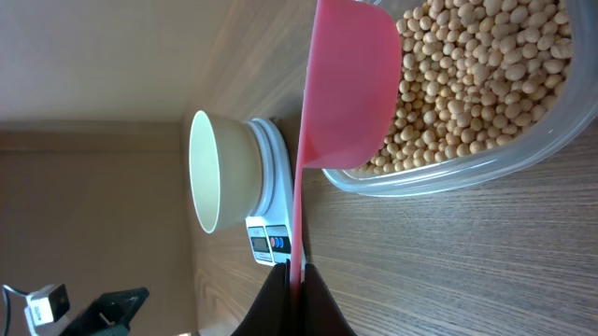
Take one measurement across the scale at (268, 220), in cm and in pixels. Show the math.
Actual size ≈ 21.5 cm
Edges: (269, 120), (269, 265)
Size in the image = 265 - 120 = 145 px
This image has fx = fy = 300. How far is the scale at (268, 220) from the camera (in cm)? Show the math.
Depth = focal length · actual size / size in the image = 300 · 21.5 / 145 = 44.5 cm
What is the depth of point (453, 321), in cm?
21.4
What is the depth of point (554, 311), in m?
0.16
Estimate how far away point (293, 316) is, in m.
0.07
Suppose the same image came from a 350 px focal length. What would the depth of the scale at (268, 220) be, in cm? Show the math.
Depth = focal length · actual size / size in the image = 350 · 21.5 / 145 = 51.9 cm
